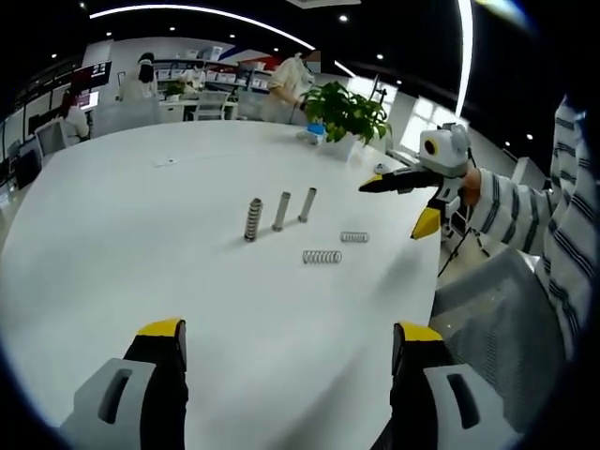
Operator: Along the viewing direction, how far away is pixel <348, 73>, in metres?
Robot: I'd say 4.292 metres.
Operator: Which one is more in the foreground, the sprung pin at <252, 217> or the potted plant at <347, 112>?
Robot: That would be the sprung pin.
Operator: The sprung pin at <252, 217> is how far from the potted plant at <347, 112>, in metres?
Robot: 0.668 metres or so.
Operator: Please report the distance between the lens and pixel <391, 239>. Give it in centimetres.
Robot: Around 36.2 centimetres.
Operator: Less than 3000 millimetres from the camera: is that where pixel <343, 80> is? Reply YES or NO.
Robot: NO
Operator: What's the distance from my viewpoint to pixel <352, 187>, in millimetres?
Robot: Somewhere near 530 millimetres.
